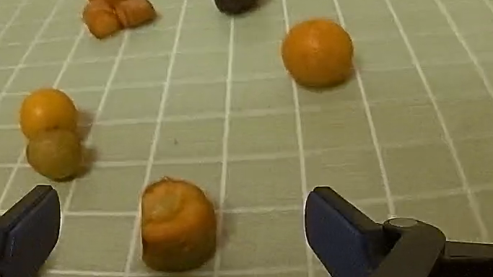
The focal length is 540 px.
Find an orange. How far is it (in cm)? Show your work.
Pixel: (317, 51)
Opposite edges: (281, 53), (353, 53)
Span in the image = 353 - 281 = 72 px
Physical span ≈ 4.0 cm
Distance = focal length × physical span / span in the image = 540 × 4.0 / 72 = 30.0 cm
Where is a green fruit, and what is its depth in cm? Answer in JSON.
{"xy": [53, 152], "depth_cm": 25.8}
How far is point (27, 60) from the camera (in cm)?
38.3
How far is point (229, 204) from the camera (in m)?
0.239
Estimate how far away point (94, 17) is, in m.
0.385
